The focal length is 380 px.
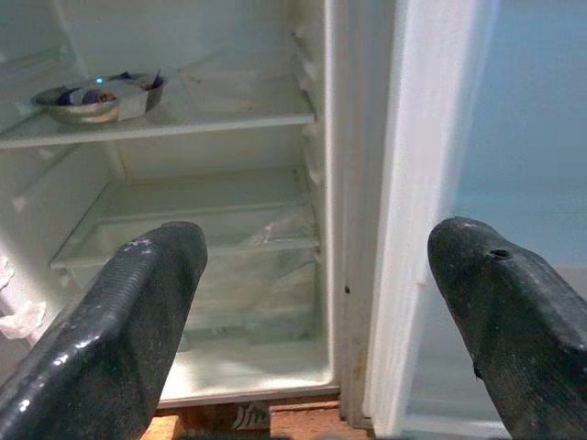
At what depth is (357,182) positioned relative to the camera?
34.4 cm

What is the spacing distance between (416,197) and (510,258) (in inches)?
7.16

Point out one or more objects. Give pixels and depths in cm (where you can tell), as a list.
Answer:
- glass shelf [229,114]
- metal bowl [91,97]: 44.3 cm

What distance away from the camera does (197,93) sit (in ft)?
1.51

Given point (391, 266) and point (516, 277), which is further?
point (391, 266)

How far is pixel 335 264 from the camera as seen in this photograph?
42.5 cm

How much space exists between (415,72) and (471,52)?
0.04 metres

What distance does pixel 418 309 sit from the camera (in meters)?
0.29

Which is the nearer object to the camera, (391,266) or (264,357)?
(391,266)

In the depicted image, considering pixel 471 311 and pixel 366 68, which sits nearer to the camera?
pixel 471 311

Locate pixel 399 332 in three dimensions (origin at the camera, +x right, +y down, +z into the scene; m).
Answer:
(0.089, 0.098, 0.323)

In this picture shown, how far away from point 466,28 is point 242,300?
50.1 cm

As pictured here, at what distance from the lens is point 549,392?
0.197ft

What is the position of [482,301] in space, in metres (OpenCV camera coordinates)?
(0.039, 0.017, 0.077)

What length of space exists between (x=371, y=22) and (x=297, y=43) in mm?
261

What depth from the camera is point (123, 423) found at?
0.06 m

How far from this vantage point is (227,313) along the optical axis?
0.61 meters

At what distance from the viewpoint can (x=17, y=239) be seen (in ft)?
1.52
